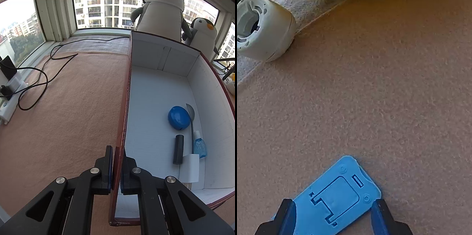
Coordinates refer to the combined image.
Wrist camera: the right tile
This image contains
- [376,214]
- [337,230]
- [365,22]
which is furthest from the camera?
[365,22]

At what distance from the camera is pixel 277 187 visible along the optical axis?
14.8cm

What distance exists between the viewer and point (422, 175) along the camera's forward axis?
120 mm

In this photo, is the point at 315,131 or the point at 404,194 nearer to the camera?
the point at 404,194

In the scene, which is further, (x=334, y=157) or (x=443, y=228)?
(x=334, y=157)

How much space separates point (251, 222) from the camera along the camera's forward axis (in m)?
0.15

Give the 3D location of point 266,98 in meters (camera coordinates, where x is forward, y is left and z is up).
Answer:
(0.173, 0.076, 0.018)

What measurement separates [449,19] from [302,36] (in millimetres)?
125

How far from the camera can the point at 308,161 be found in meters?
0.14

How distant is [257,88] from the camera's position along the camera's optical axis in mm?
180

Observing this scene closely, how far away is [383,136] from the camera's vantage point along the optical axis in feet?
0.44

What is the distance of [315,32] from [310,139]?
0.10 m

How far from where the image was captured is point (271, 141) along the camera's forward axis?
16.0 centimetres

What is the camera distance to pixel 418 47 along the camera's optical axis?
0.14m

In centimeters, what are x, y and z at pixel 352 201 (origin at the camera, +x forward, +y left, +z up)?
(12.2, 0.1, -5.1)

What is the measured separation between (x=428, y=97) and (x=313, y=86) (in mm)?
85

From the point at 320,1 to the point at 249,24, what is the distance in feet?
0.24
